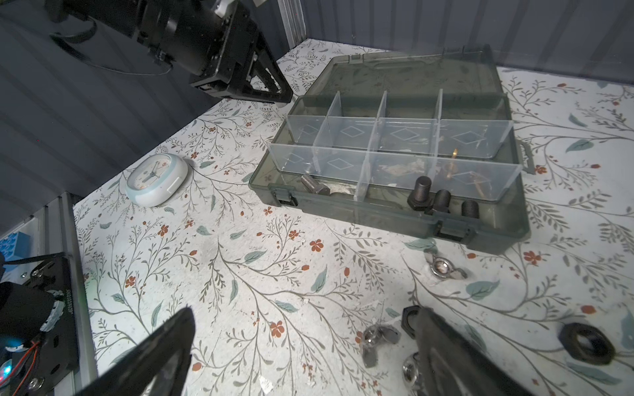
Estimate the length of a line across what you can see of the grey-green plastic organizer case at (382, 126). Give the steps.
True span ≈ 30.9 cm
Endpoints: (292, 106), (522, 157)
Apparent span = sqrt((522 - 292)^2 + (157 - 106)^2) = 236 px
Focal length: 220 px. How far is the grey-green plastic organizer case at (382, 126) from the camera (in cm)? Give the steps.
Distance = focal length * true span / apparent span = 220 * 30.9 / 236 = 28.8 cm
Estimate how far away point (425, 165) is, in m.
0.247
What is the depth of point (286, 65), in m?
0.599
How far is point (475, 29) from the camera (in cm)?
41.0
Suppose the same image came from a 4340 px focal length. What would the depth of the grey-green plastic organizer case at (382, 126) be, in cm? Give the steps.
Distance = focal length * true span / apparent span = 4340 * 30.9 / 236 = 568.2 cm
